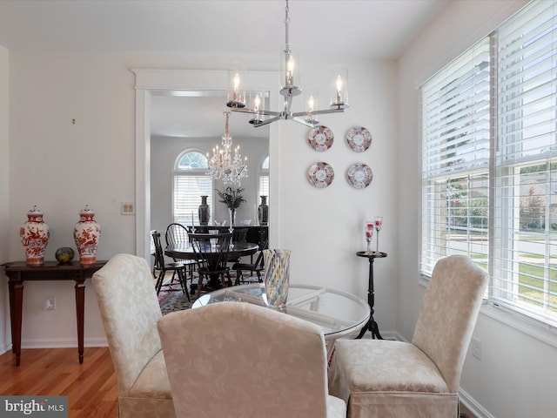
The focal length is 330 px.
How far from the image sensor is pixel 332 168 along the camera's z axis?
3.06 metres

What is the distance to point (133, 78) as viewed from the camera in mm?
2984

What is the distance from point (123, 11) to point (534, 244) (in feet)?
9.62

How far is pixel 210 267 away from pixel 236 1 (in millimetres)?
3016

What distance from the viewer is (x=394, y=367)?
5.08ft

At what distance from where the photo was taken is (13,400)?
211 cm

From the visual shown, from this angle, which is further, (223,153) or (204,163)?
(204,163)

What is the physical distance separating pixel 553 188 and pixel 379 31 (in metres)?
1.79

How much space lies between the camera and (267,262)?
180cm

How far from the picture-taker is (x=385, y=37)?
2.69m

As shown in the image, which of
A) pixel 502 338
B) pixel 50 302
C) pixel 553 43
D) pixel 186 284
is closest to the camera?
pixel 553 43

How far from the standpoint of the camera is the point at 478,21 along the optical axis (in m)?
1.94

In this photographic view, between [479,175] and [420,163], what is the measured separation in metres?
0.73

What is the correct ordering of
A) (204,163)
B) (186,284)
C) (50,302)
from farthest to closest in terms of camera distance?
(204,163)
(186,284)
(50,302)

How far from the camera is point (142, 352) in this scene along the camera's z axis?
1.56m

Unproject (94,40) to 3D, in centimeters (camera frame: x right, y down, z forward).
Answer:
(-155, -142, 274)

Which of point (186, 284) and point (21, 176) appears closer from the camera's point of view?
point (21, 176)

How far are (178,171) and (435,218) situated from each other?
5.70 metres

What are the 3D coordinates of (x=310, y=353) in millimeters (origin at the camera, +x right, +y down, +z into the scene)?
(85, 383, 865)

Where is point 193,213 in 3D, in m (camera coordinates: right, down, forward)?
(-1.82, 0.10, 6.99)

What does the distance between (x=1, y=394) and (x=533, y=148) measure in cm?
352

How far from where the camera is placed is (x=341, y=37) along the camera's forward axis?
2686 mm

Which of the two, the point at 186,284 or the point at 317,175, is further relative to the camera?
the point at 186,284
